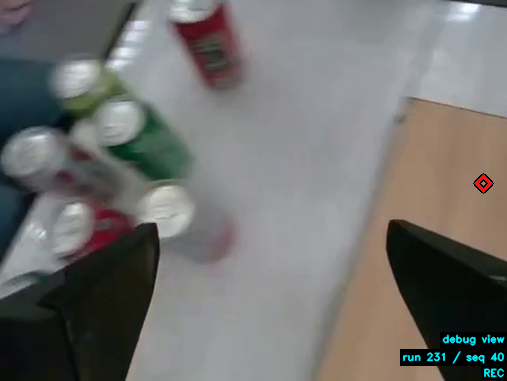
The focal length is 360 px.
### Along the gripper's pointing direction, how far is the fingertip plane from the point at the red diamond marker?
21.5cm

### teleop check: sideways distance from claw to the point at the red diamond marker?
Right: 21.9cm

